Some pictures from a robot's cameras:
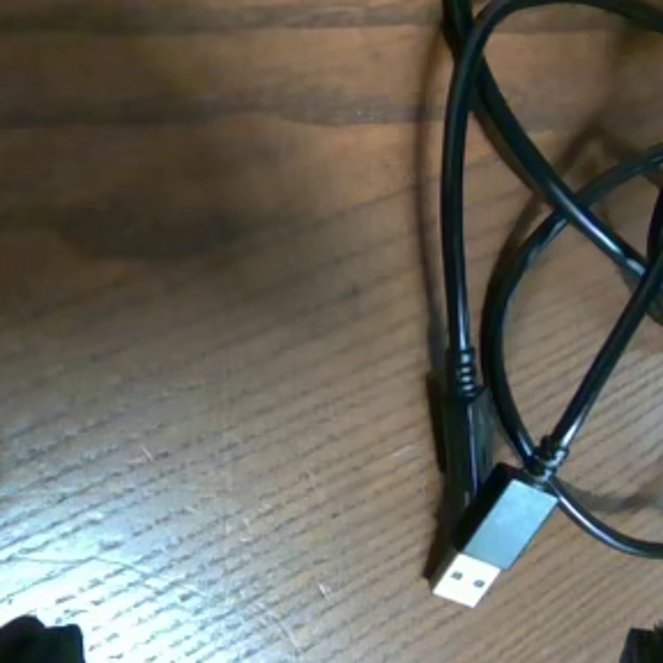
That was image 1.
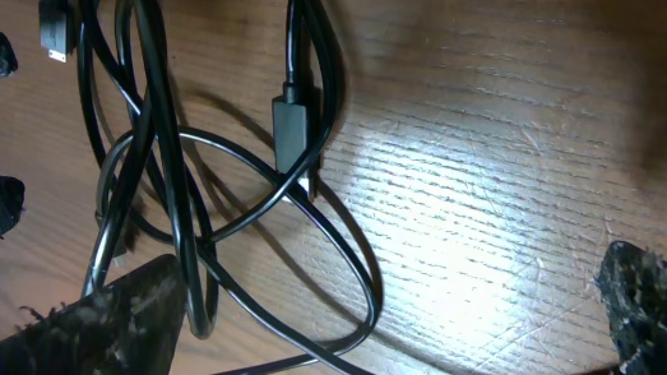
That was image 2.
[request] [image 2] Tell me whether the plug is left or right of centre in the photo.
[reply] left
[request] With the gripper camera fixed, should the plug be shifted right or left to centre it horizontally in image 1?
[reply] left
